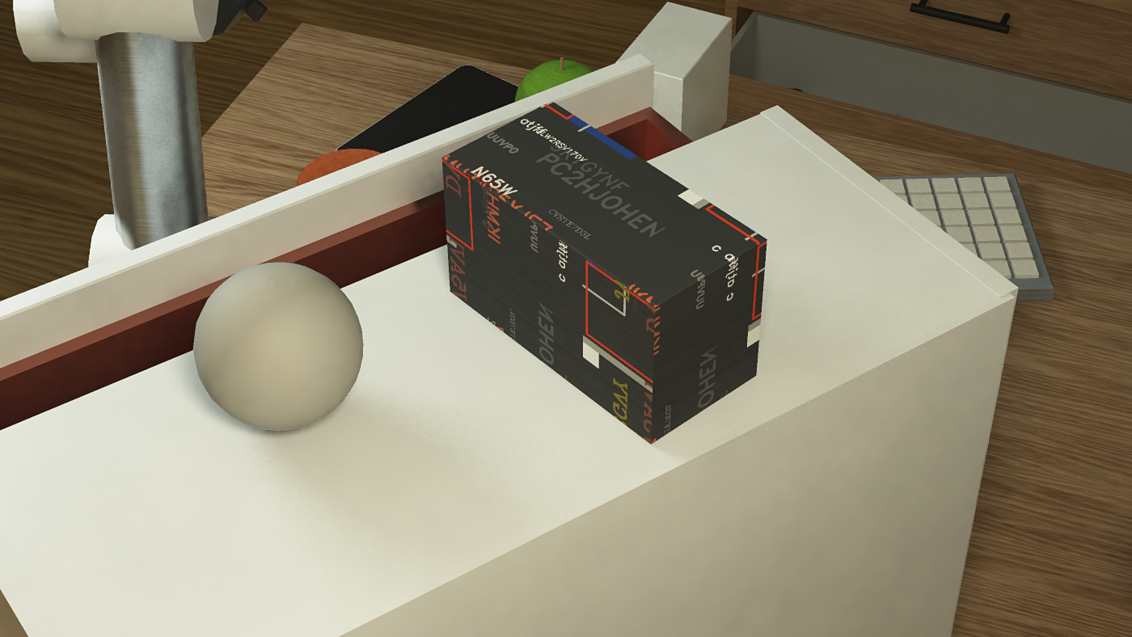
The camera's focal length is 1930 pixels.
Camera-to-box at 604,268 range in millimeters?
738 mm

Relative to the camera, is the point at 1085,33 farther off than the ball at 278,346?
yes

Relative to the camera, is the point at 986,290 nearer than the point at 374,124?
yes

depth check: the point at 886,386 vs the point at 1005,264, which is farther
the point at 1005,264

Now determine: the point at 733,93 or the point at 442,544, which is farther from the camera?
the point at 733,93

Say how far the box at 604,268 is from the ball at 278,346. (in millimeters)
127 mm

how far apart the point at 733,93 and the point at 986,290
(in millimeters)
1605 mm

